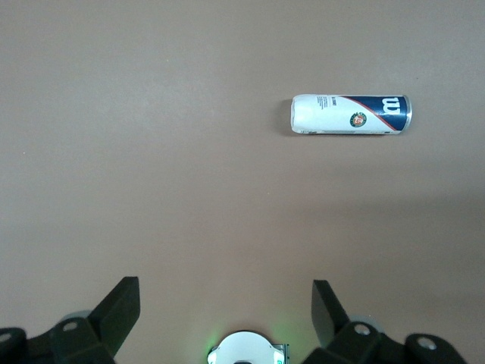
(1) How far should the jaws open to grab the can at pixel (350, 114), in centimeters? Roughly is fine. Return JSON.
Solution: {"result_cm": 7}
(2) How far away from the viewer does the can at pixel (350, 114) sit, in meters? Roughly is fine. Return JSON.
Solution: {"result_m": 0.54}
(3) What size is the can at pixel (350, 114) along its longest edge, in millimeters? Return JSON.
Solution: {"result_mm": 220}
